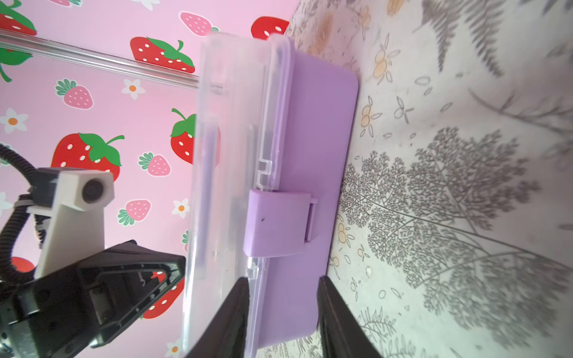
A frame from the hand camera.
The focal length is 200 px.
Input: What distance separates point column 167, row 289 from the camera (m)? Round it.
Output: 0.17 m
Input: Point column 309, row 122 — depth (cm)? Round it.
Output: 16 cm
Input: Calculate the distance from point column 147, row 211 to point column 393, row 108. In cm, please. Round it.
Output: 74 cm
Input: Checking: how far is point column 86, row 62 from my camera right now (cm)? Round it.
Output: 59 cm
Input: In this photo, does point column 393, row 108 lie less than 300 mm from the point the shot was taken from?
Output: yes
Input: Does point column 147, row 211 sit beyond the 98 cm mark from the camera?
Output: no
